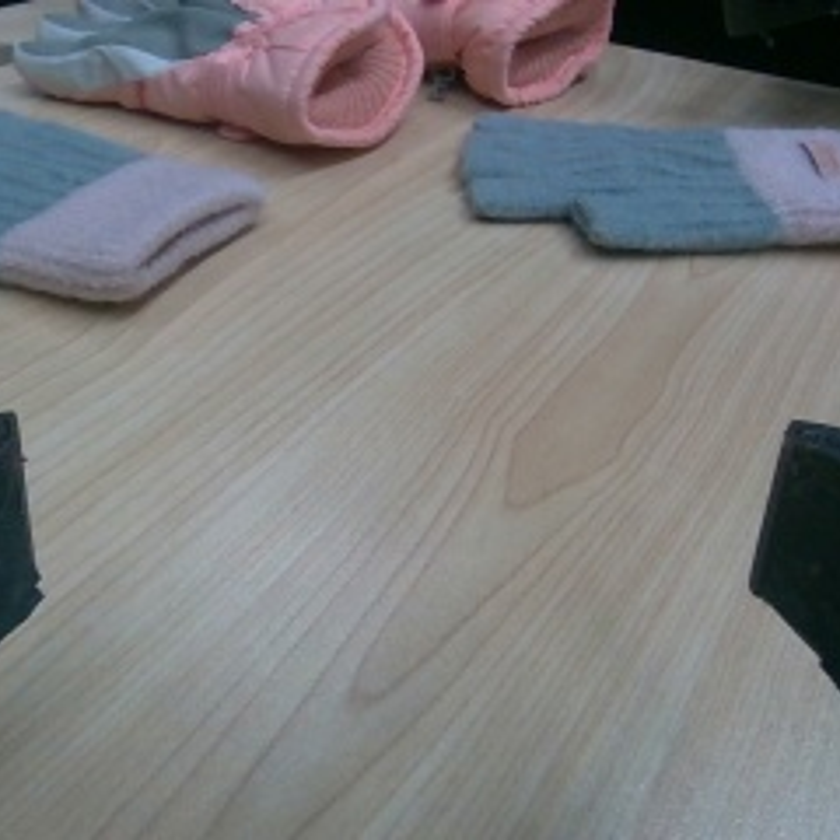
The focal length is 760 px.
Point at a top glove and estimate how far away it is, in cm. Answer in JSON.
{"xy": [292, 71], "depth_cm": 28.6}
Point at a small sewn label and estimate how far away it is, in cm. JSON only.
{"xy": [831, 162], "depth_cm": 27.5}
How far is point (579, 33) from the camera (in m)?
0.378
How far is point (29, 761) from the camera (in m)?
0.126
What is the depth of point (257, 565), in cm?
15.7
